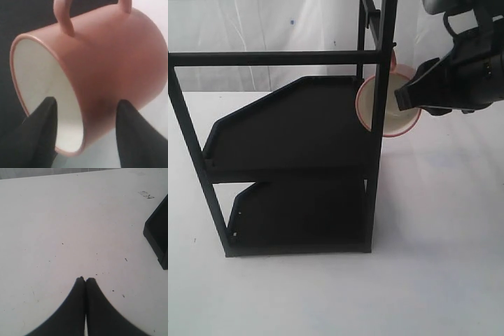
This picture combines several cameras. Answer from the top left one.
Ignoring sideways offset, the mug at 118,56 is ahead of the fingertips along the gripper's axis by 0.9 in.
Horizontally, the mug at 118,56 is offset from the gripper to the right.
